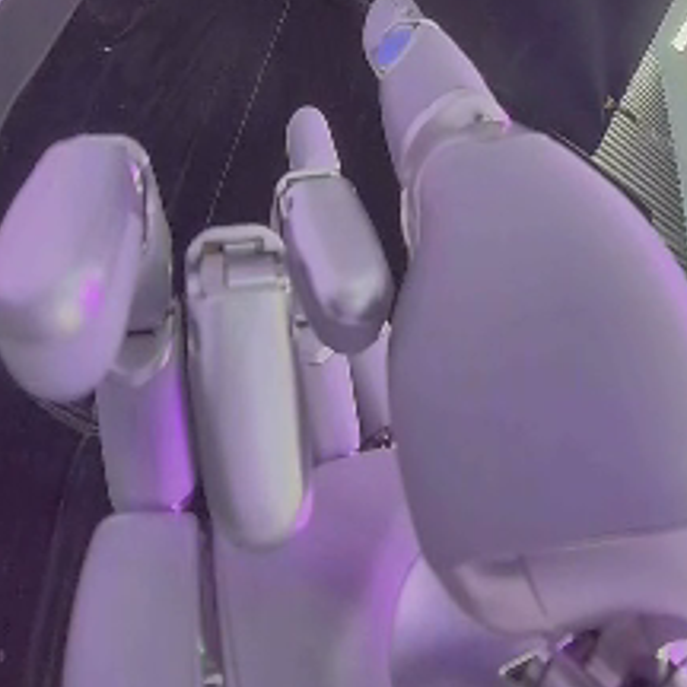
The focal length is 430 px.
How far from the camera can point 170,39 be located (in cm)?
71.2

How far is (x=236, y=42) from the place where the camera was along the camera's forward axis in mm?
765

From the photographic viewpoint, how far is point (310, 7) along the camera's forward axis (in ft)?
2.712

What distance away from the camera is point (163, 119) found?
2.370 ft

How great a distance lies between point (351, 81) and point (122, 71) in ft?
1.559

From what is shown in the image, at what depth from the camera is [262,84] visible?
792mm

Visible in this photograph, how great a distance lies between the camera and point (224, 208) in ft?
2.586

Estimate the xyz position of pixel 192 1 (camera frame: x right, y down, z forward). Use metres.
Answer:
(-0.331, -0.518, 0.724)

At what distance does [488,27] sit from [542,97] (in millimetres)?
273

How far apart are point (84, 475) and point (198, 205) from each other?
432mm

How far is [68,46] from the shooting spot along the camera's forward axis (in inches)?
24.63

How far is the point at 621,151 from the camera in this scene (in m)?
1.213

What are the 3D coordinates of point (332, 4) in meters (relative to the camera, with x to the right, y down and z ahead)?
(-0.047, -0.604, 0.843)

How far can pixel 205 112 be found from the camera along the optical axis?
751 millimetres

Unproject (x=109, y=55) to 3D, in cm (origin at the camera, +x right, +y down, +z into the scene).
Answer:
(-45.6, -38.6, 66.7)
